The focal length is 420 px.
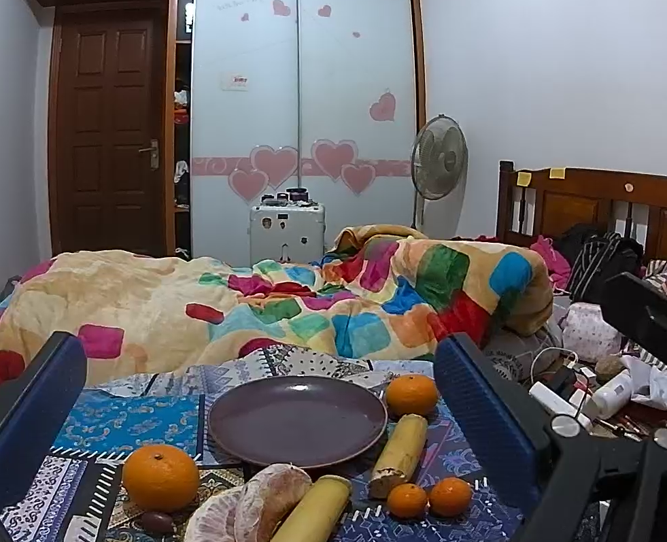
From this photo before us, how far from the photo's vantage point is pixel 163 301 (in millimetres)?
861

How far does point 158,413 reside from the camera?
448 millimetres

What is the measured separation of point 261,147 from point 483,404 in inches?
89.86

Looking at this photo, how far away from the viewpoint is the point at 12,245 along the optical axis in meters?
1.94

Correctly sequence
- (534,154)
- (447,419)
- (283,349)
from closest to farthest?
(447,419)
(283,349)
(534,154)

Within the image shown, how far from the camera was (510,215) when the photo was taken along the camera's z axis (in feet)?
6.03

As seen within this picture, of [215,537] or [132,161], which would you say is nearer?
[215,537]

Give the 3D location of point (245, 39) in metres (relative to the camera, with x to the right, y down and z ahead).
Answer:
(-0.458, -1.286, 2.043)

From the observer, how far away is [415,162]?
1.95m

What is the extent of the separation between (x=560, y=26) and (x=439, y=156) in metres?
0.90

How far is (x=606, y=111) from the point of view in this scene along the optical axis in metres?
1.23

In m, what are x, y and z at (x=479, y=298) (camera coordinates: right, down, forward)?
(0.308, 0.063, 0.846)

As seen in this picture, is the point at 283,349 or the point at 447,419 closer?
the point at 447,419

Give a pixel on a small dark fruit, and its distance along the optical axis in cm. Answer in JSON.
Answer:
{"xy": [158, 519], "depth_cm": 27.4}

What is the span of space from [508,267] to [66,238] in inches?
107.86

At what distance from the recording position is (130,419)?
0.43 metres

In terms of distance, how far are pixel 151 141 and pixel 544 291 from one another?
2.51 meters

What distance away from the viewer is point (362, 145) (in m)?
2.39
